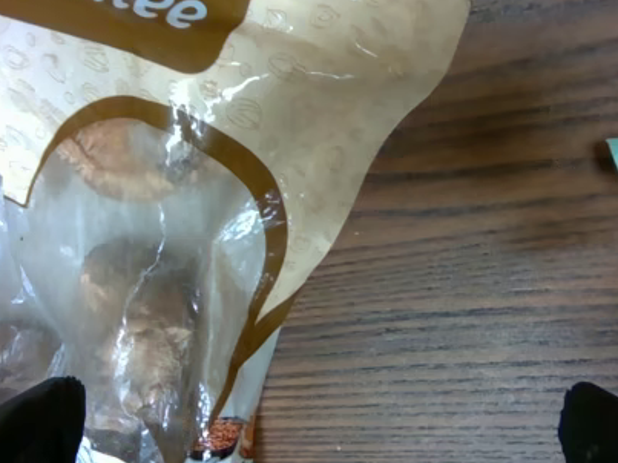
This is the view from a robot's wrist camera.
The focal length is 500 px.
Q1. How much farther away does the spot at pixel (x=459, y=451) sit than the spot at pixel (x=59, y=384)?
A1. 57 millimetres.

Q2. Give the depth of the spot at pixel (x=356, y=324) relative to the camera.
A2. 142 millimetres.

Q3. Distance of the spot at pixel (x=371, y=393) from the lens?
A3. 148 millimetres.

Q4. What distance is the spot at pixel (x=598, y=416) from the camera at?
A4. 82 millimetres.

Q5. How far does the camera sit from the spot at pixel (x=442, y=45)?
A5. 113 millimetres.

